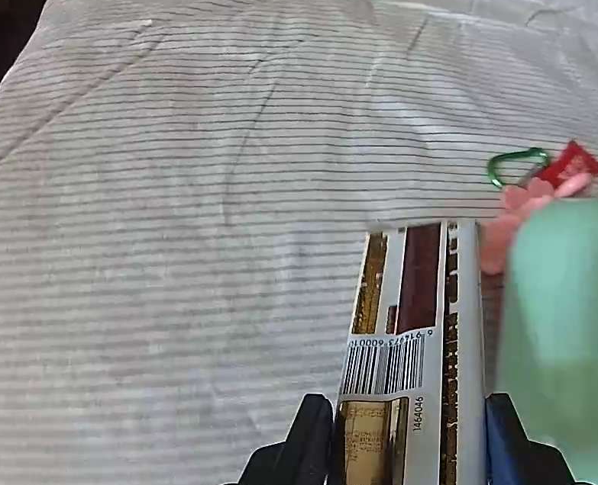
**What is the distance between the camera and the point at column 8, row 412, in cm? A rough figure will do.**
13

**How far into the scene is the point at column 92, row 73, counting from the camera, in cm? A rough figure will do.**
21

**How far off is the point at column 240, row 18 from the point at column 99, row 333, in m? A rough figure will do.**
0.18

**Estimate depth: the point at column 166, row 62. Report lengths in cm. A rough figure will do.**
22

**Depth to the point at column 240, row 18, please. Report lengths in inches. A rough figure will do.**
9

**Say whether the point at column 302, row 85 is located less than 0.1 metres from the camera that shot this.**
no

